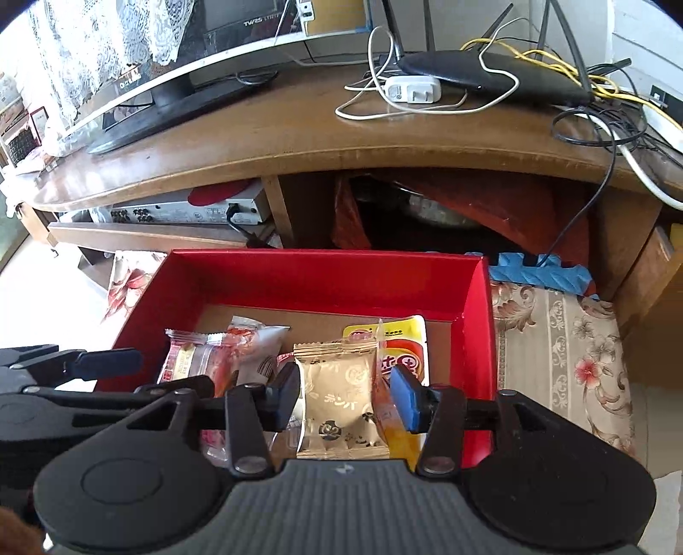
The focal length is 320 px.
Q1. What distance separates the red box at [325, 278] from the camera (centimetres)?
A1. Approximately 26.0 centimeters

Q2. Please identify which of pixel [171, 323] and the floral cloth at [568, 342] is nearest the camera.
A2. The floral cloth at [568, 342]

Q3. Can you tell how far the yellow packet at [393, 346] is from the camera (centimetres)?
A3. Approximately 25.0 centimeters

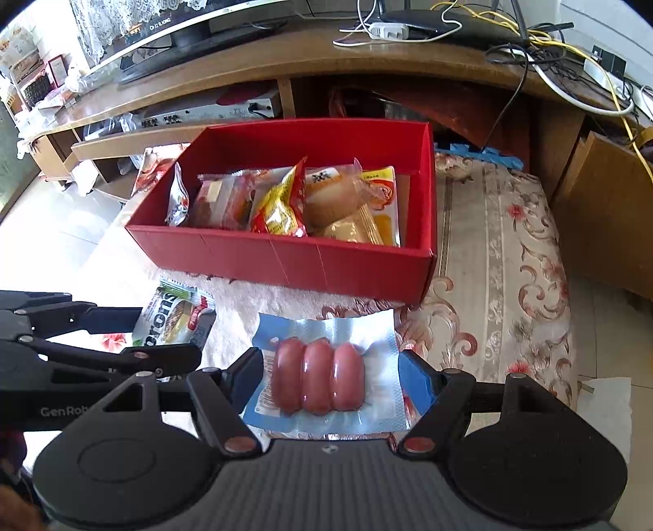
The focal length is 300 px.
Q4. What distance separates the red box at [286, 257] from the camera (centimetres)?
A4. Approximately 23.0 centimeters

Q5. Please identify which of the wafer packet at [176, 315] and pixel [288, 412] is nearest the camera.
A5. Pixel [288, 412]

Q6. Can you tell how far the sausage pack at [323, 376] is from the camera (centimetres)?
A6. Approximately 13.4 centimeters

